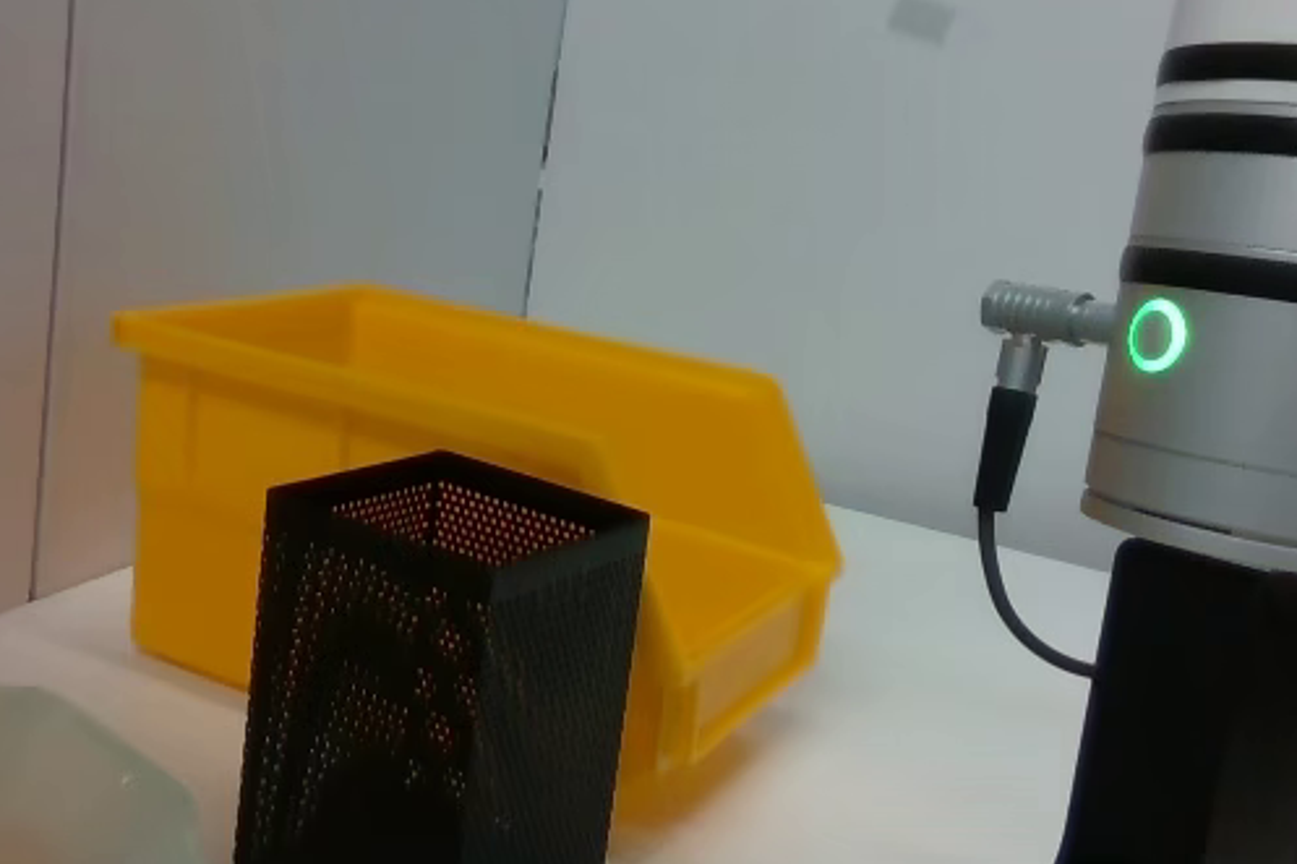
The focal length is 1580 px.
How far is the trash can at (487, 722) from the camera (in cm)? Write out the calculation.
True span ≈ 9.6 cm
Edge pixels: (249, 696), (620, 737)
Span in the image = √((620 − 249)² + (737 − 696)²) = 373 px
Depth = focal length × true span ÷ span in the image = 1580 × 9.6 ÷ 373 = 40.7 cm
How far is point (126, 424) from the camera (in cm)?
61.2
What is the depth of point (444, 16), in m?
0.772
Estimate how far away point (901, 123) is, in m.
0.831
